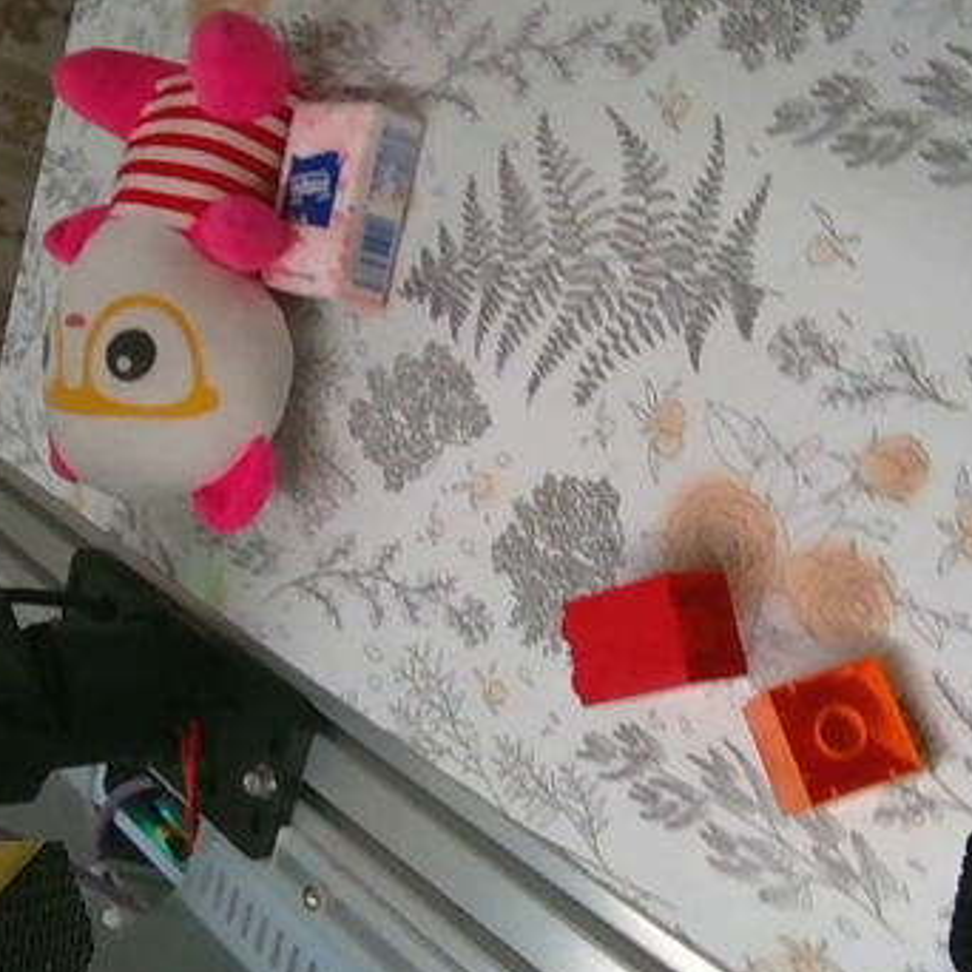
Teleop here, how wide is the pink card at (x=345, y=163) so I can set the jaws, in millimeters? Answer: about 53 mm
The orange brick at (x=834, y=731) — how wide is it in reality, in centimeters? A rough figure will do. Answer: about 4 cm
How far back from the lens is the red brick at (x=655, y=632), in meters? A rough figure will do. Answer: about 0.31 m
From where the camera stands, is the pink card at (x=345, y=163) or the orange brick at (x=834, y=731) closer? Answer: the orange brick
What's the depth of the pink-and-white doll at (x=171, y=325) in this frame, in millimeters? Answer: about 421 mm
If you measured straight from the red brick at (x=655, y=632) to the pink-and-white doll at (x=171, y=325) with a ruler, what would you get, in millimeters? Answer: about 226 mm
